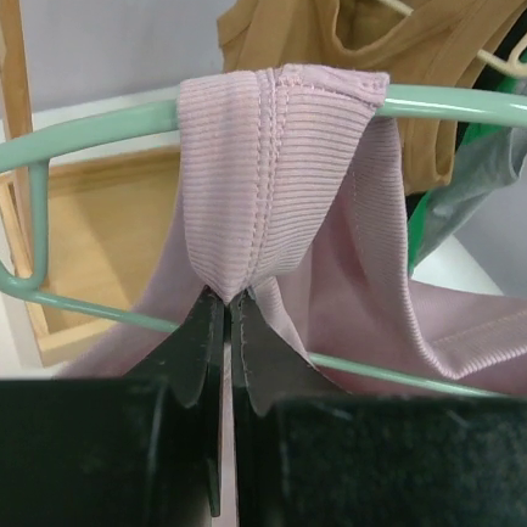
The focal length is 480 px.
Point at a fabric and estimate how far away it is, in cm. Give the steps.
Location: (296, 15)
Edge pixels: (223, 15), (519, 15)
Apparent span = 519 - 223 = 296 px
Real span ≈ 22.6 cm
Depth = focal length * real span / apparent span = 480 * 22.6 / 296 = 36.6 cm
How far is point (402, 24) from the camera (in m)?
0.35
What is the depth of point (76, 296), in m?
0.57
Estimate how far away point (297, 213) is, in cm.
12.3
